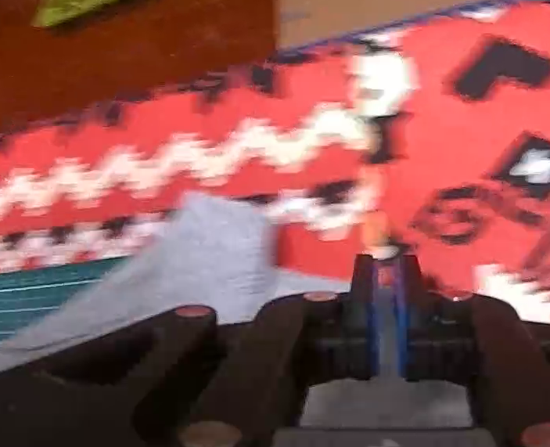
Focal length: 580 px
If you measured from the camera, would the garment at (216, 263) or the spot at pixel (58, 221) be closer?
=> Pretty sure it's the garment at (216, 263).
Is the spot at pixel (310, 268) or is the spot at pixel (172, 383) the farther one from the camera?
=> Looks like the spot at pixel (310, 268).
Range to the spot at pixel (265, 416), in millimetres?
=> The depth is 65 mm.
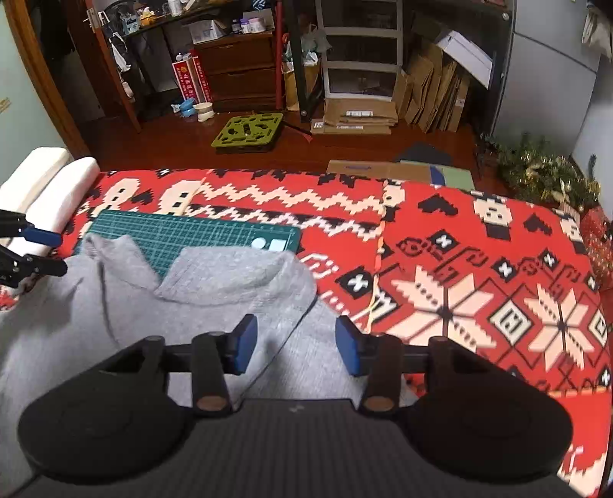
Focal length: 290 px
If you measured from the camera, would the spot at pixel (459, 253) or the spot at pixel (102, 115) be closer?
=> Pretty sure it's the spot at pixel (459, 253).
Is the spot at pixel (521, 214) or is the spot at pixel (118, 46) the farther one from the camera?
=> Looks like the spot at pixel (118, 46).
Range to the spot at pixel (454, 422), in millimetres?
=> The depth is 44 mm.
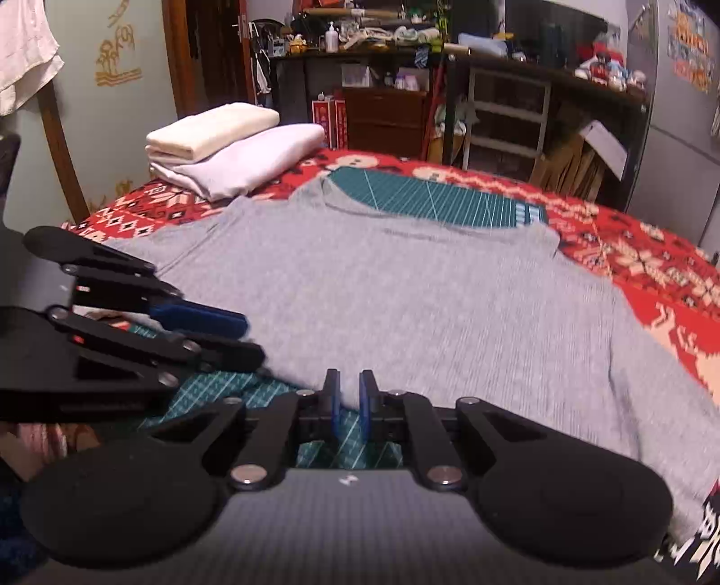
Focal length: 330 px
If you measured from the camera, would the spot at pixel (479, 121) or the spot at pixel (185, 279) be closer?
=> Pretty sure it's the spot at pixel (185, 279).
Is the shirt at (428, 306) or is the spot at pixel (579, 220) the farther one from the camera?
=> Looks like the spot at pixel (579, 220).
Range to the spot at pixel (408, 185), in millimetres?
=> The depth is 417 mm.
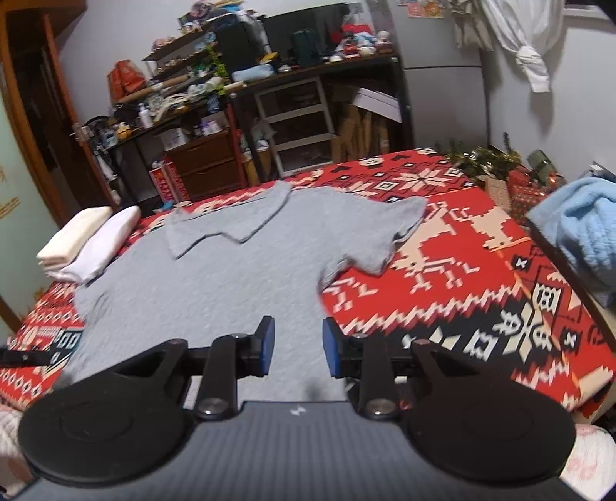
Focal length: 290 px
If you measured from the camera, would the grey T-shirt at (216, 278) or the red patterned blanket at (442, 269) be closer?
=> Pretty sure it's the red patterned blanket.
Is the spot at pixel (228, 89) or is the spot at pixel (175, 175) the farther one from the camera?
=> Looks like the spot at pixel (175, 175).
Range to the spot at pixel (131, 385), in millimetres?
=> The depth is 55 mm.
